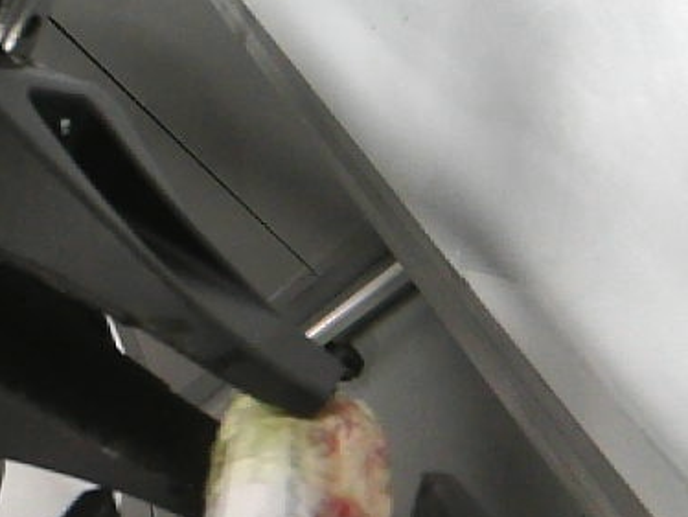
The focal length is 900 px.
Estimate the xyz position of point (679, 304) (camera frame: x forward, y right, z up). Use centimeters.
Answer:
(21.3, 7.6, -1.1)

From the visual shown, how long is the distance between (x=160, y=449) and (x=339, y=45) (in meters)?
0.250

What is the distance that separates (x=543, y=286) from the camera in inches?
10.37

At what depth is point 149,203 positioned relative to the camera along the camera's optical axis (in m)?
0.135

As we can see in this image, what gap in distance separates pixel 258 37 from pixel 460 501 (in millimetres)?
362

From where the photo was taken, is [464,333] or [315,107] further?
[315,107]

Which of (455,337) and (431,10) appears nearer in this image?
(431,10)

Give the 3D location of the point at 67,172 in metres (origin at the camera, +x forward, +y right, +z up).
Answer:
(0.123, -0.038, 0.012)

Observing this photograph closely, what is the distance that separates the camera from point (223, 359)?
0.410ft

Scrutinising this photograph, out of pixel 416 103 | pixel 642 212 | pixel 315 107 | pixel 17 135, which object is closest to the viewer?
pixel 17 135

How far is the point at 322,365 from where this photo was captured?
0.432 ft

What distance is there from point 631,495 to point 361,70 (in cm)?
17.8

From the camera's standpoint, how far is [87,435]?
12.9 cm

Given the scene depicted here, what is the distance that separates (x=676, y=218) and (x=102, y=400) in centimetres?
13.4

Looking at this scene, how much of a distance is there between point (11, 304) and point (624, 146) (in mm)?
143

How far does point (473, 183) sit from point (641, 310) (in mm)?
76

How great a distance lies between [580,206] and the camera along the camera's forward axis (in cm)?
23.7

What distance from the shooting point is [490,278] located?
29.1cm

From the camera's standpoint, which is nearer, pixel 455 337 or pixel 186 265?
pixel 186 265

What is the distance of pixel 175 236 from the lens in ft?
0.443

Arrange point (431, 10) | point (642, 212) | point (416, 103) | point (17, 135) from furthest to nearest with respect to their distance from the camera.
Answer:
point (416, 103) > point (431, 10) > point (642, 212) > point (17, 135)

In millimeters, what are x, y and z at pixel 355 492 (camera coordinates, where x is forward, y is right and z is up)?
(125, 2, -33)

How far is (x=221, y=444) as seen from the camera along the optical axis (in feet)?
0.409
